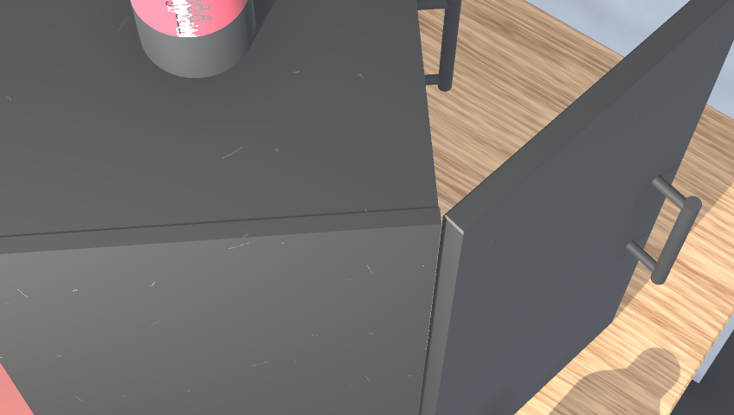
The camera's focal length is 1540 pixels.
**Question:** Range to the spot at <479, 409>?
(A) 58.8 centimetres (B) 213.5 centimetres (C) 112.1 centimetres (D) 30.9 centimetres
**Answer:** (C) 112.1 centimetres

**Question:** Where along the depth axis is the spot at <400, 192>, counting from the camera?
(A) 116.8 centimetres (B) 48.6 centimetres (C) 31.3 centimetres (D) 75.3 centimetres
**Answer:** (D) 75.3 centimetres

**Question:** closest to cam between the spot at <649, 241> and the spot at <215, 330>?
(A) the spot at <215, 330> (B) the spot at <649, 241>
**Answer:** (A) the spot at <215, 330>

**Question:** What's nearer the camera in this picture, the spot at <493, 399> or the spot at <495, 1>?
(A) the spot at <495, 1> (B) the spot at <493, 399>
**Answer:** (B) the spot at <493, 399>

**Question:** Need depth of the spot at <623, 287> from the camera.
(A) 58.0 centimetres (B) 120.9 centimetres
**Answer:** (B) 120.9 centimetres

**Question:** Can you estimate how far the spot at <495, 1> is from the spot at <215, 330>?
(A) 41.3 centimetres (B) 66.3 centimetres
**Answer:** (B) 66.3 centimetres

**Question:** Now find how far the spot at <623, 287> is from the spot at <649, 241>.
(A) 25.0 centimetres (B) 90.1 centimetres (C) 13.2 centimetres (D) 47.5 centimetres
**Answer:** (C) 13.2 centimetres

